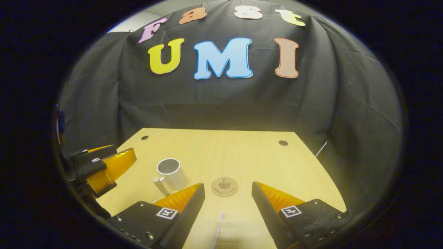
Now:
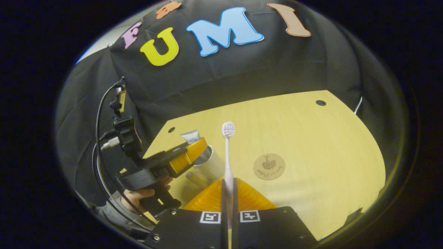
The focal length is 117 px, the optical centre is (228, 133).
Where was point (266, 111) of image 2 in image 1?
[232, 141]
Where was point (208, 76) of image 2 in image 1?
[193, 99]
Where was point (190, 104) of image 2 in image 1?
[168, 119]
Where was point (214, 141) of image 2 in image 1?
[181, 157]
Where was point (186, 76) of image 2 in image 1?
[174, 93]
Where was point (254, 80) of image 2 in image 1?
[230, 112]
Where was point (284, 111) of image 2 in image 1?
[248, 144]
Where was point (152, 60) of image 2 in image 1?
[152, 65]
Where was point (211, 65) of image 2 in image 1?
[199, 90]
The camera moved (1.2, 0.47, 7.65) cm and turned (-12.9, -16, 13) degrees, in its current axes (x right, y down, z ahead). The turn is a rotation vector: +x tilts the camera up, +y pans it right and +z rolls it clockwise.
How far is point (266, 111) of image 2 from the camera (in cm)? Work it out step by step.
Same point in image 1: (232, 141)
Lens distortion: small
Corrected for the turn = (232, 141) rotated by (12.9, 16, -13) degrees = (265, 109)
Shift in y = 109 − 111 = -2 px, too small to triangulate
Estimated depth ≈ 52.8 cm
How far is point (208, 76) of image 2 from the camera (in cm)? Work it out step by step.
Same point in image 1: (193, 99)
Lens distortion: too large to triangulate
Estimated depth ≈ 59.6 cm
